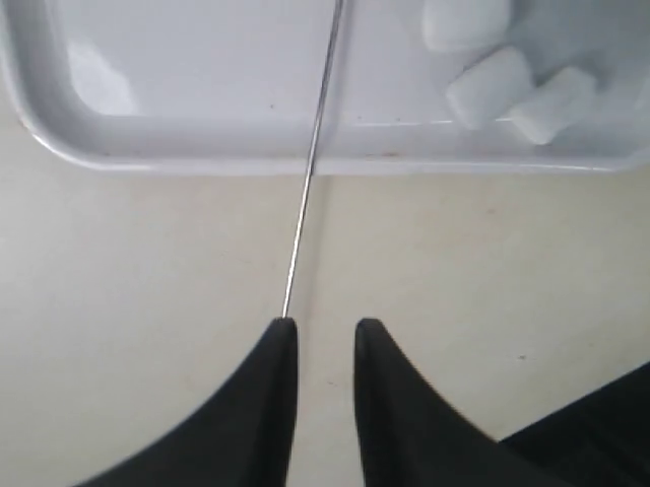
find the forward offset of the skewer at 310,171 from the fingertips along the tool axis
10.0 cm more.
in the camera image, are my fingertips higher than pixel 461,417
Yes.
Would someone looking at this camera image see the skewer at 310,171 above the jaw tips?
Yes.
